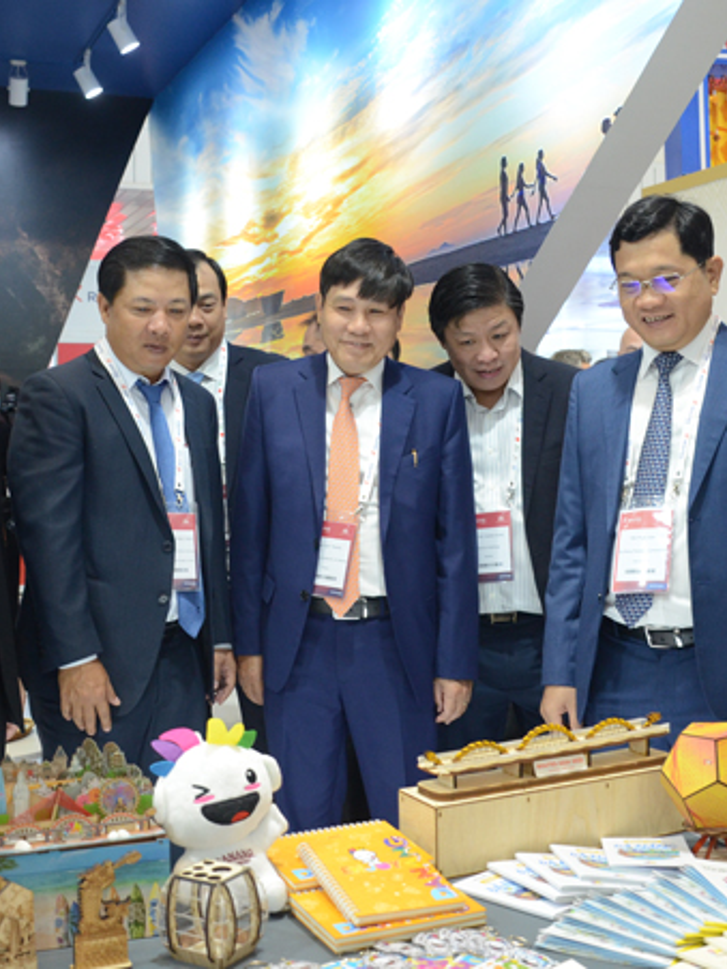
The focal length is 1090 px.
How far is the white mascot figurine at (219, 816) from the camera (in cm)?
145.1
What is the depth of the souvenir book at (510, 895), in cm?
150.5
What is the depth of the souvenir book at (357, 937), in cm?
138.6
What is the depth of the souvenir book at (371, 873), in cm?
148.2
